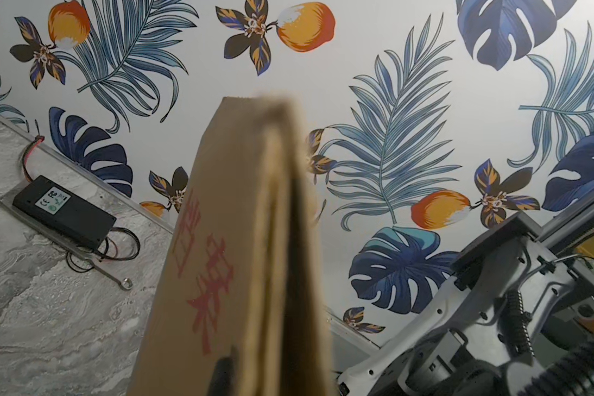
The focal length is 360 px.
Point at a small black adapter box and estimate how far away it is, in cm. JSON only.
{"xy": [44, 199], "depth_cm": 56.3}
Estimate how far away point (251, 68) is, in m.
0.62
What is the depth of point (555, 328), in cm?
33.9
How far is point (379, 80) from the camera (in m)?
0.58
